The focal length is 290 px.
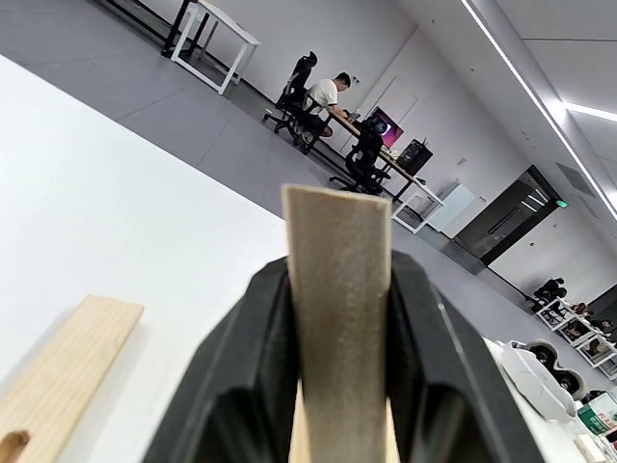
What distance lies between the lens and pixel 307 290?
6.7 cm

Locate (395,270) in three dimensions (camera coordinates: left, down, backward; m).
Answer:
(-0.018, 0.006, -0.073)

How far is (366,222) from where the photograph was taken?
63 millimetres

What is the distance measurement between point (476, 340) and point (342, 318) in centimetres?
2.8

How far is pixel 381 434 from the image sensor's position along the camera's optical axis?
79 mm

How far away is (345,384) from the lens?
0.240 feet

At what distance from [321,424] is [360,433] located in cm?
1.1

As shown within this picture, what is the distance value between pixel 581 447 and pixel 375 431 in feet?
3.18

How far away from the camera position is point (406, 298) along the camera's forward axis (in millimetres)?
65

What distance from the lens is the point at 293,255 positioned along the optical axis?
66 mm

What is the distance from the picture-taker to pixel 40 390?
0.17 m

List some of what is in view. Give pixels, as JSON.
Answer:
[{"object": "grey floor", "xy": [145, 87]}, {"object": "white table", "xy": [217, 24]}, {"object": "lit monitor", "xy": [390, 124]}]

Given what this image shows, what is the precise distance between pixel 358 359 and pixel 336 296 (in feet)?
0.06

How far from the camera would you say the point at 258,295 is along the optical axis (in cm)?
6.6

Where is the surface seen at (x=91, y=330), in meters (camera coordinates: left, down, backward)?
(0.165, 0.060, -0.206)

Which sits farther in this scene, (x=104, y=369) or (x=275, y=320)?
(x=104, y=369)
